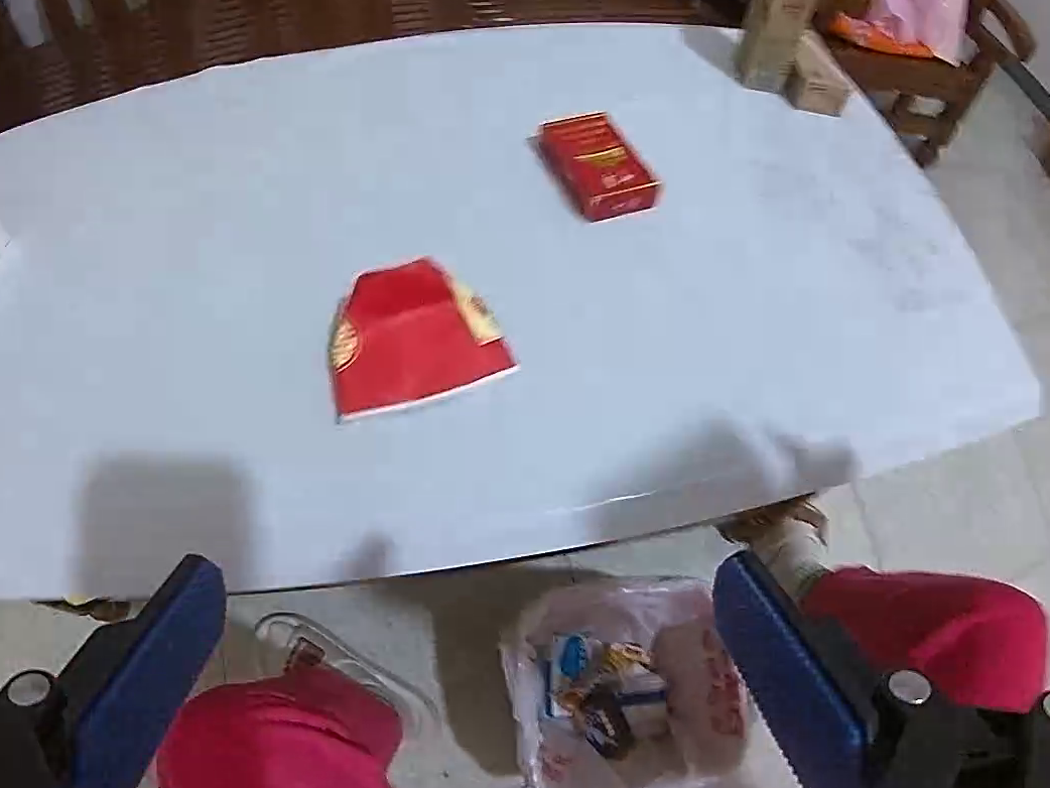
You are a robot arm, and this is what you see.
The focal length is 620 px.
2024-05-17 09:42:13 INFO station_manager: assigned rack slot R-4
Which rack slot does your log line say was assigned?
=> The assigned rack slot is R-4.
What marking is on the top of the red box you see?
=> Yellow and pale printing
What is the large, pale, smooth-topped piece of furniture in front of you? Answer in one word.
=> Table
Width of the flattened red packet at column 418, row 340 please.
=> 3.8 inches
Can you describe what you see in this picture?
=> I see a pale table with a red box and a flat red and yellow packet on it, my blue gripper jaws at the bottom, and a lined bin on the floor below.
The flattened red packet at column 418, row 340 and the red box at column 600, row 166: distance?
=> 7.4 inches
What's the depth of the pale blue table at column 171, row 212 in this frame?
=> 16.8 inches
